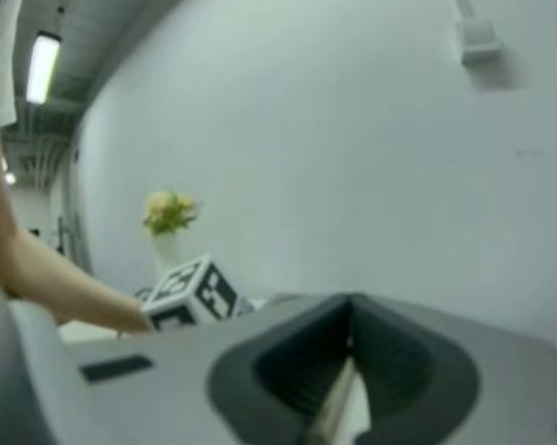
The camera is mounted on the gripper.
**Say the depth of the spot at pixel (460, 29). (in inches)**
9.7 inches.

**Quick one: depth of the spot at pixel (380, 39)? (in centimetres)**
38.9 centimetres.

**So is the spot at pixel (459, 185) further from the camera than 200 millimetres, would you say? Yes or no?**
Yes.

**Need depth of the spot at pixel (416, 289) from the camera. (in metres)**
0.440 metres.

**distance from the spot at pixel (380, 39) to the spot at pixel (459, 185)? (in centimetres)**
40.2 centimetres.

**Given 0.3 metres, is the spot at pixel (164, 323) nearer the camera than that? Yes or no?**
Yes.

